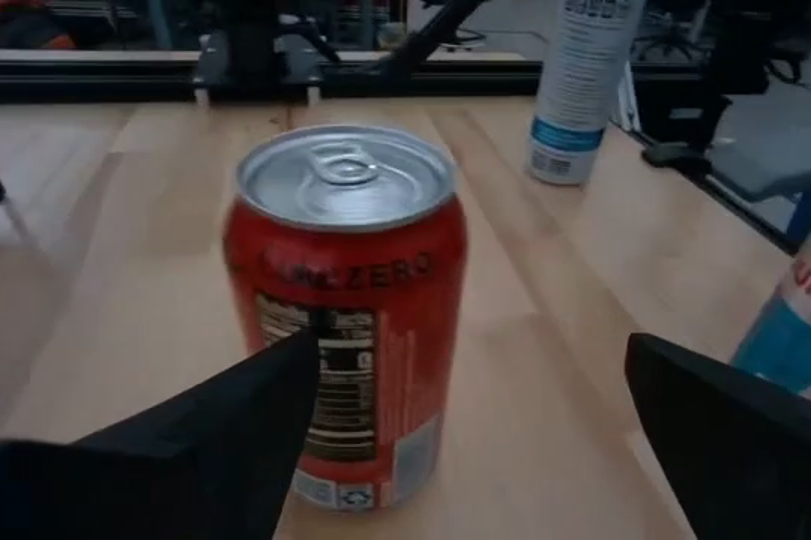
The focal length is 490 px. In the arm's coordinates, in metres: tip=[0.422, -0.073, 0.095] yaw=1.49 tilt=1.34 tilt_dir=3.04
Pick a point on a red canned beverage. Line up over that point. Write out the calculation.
Red canned beverage: pixel (349, 300)
Where the gripper would land: below the picture
Error right in the picture ≈ -0.031 m
Error up in the picture ≈ 0.006 m
Picture right, in the arm's axes = (cos(yaw), sin(yaw)) = (cos(1.49), sin(1.49)) = (0.081, 0.997)
Picture up, in the arm's axes = (-sin(yaw), cos(yaw)) = (-0.997, 0.081)
Move = error right × picture right + error up × picture up = -0.031 × (0.081, 0.997) + 0.006 × (-0.997, 0.081) = (-0.008, -0.030) m
Goal = tip + move = (0.422, -0.073) + (-0.008, -0.030) = (0.414, -0.103) m
Length of the move = √((-0.008)² + (-0.030)²) = 0.031 m
Lined up to begin with (within 0.02 m)? 0.031 ≥ 0.02, so no
